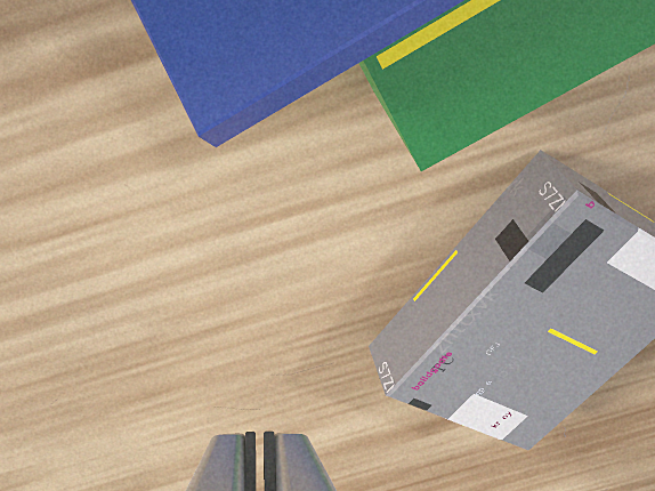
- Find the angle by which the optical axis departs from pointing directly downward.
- ~36°.
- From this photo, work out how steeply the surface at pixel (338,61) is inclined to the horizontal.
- ~45°.
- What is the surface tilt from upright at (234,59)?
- ~45°.
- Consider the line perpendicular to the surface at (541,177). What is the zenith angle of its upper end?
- ~90°.
